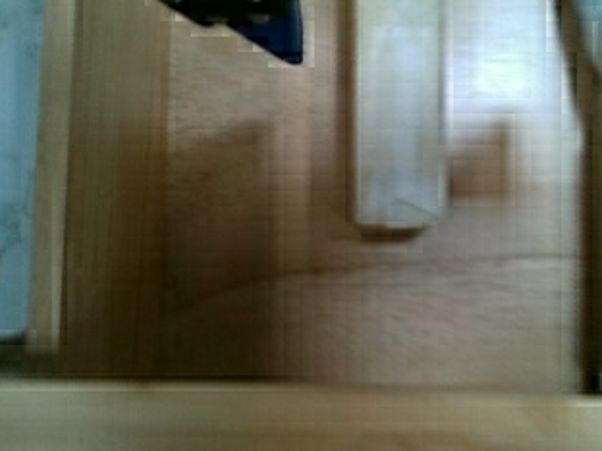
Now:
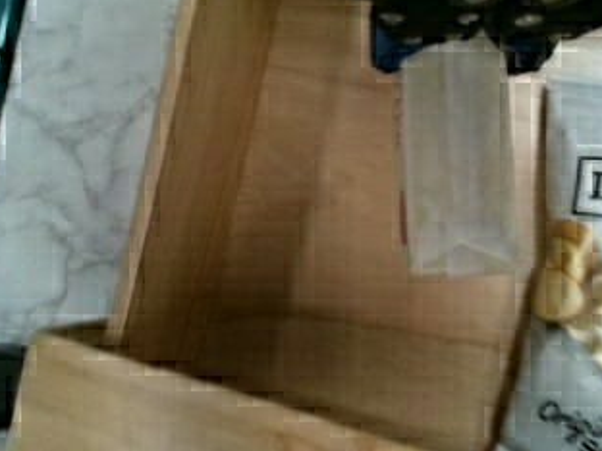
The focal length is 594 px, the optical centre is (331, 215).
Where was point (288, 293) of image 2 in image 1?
[271, 248]
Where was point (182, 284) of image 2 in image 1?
[125, 253]
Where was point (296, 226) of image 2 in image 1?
[263, 153]
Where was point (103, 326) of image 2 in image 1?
[9, 342]
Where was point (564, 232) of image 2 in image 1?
out of view
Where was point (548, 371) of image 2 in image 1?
out of view
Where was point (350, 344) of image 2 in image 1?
[370, 295]
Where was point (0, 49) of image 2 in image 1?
out of view
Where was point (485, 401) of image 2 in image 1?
[559, 326]
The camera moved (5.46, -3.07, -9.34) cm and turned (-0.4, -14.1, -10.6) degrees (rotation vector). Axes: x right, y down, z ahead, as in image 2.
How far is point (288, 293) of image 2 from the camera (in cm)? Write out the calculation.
Match in image 1: (271, 248)
Lens distortion: small
With the camera's turn undone = (271, 248) rotated by (0.4, 14.1, 10.6) degrees = (412, 246)
Parallax in x = 412 - 288 = 124 px
Pixels from centre = 412 - 331 = 81 px
Depth = (focal length * move right - pixels from centre * move ahead) / parallax = (594 * 5.46 - 81 * (-9.34)) / 124 = (3243.24 - (-756.54)) / 124 = 3999.78 / 124 = 32.3 cm
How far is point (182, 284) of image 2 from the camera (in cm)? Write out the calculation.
Match in image 1: (125, 253)
Lens distortion: small
With the camera's turn undone = (125, 253) rotated by (0.4, 14.1, 10.6) degrees = (275, 224)
Parallax in x = 275 - 182 = 93 px
Pixels from centre = 275 - 331 = -56 px
Depth = (focal length * move right - pixels from centre * move ahead) / parallax = (594 * 5.46 - (-56) * (-9.34)) / 93 = (3243.24 - 523.04) / 93 = 2720.2 / 93 = 29.2 cm
